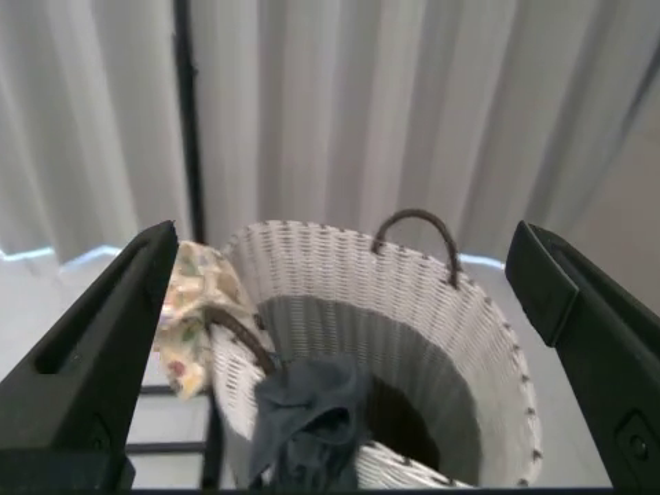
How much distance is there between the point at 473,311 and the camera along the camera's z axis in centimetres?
60.7

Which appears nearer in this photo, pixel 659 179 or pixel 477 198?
pixel 659 179

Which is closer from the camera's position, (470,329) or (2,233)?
(470,329)

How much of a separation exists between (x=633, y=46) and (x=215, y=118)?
1.114 m

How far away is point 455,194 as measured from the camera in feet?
4.337

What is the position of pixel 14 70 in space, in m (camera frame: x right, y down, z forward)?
(-0.784, -0.439, 1.054)

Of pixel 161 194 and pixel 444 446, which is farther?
pixel 161 194

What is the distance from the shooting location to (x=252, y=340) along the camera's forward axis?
46.0 centimetres

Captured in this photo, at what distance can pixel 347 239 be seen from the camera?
2.361ft

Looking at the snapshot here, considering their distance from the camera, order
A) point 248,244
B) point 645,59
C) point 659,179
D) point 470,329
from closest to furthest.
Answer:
point 470,329 → point 248,244 → point 659,179 → point 645,59

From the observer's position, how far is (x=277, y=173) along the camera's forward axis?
1259 millimetres

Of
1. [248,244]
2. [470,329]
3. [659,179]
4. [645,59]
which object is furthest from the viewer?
[645,59]

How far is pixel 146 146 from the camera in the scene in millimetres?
1204

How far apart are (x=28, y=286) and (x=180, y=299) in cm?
99.4

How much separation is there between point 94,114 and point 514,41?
110.7 centimetres

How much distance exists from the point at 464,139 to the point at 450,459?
86.3 cm

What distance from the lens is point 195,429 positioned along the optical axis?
2.919 ft

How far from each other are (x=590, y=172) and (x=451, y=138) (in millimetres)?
453

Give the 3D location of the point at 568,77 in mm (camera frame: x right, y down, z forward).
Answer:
(629, -449, 1190)

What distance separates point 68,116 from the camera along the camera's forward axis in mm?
1149

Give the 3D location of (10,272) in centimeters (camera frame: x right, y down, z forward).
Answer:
(-93.3, 7.4, 124.1)

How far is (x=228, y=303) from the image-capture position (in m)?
0.477

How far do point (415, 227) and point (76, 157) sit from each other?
1.016 metres
